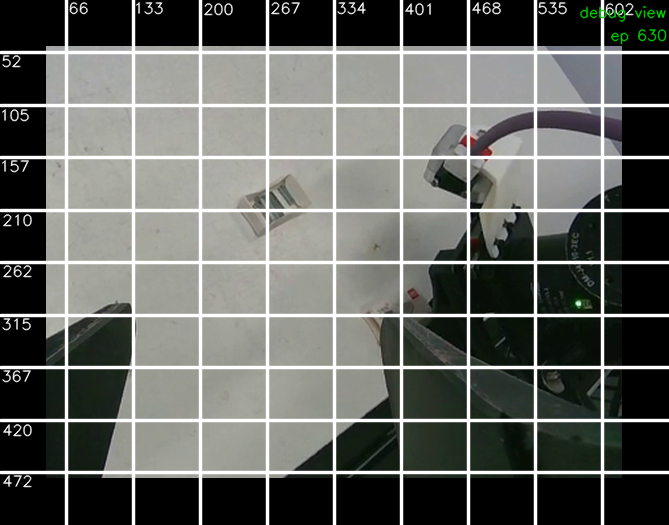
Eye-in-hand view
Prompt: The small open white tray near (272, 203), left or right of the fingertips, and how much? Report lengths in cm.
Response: right: 0.1

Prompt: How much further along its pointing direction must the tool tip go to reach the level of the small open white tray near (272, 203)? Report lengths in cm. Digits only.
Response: 22.2

